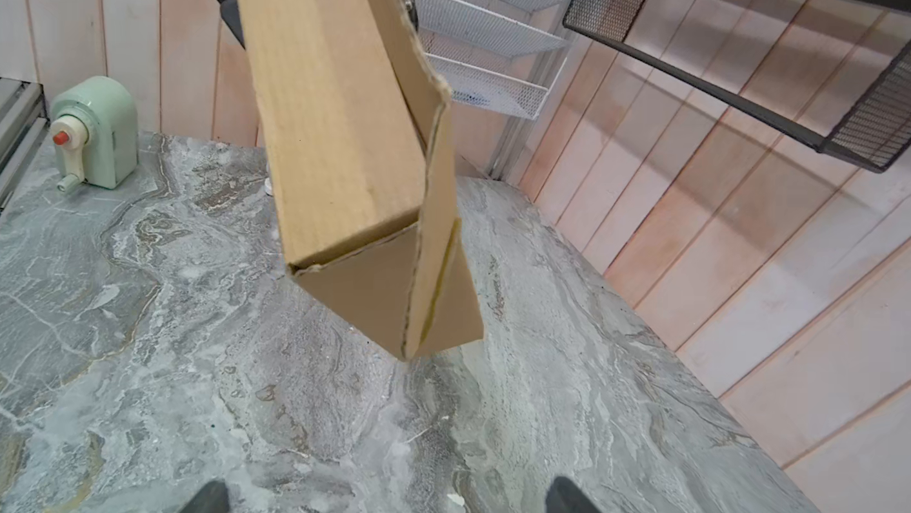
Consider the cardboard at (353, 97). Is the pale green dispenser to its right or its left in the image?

left

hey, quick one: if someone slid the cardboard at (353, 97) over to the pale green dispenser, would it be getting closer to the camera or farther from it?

farther

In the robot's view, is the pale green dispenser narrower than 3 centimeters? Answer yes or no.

no

